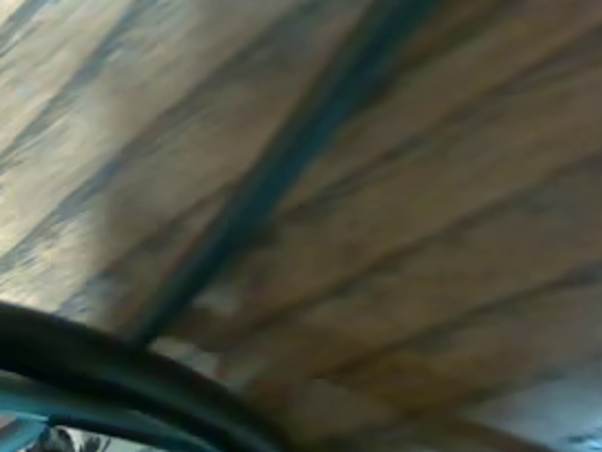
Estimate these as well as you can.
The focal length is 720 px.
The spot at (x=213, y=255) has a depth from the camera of 8 centimeters.
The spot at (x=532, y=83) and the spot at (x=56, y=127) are 5 centimeters apart.
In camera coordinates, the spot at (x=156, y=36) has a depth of 7 centimeters.
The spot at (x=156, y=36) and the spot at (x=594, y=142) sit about 4 centimeters from each other.
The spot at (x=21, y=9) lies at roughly 7 centimeters from the camera.
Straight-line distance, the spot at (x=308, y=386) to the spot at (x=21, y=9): 5 centimeters.
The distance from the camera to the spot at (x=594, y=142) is 7 centimeters.
